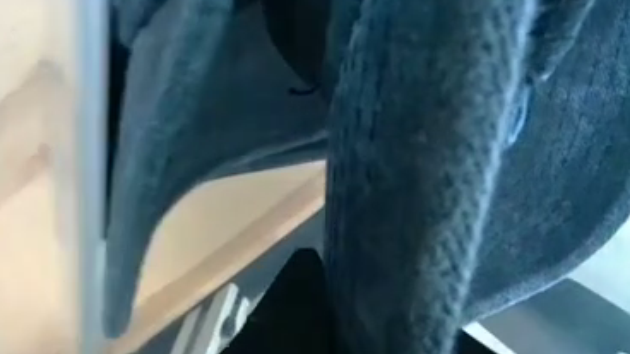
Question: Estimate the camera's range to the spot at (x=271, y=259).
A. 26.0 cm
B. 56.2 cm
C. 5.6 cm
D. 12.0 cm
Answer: A

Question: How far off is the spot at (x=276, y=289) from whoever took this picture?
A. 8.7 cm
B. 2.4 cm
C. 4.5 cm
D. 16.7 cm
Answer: A

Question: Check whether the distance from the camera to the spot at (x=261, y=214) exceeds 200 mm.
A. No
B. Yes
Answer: B

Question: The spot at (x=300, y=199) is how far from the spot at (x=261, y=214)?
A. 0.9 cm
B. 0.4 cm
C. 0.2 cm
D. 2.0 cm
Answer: D

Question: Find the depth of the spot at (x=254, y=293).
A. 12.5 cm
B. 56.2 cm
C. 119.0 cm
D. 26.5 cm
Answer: D

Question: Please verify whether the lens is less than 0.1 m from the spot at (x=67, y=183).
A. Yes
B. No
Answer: B

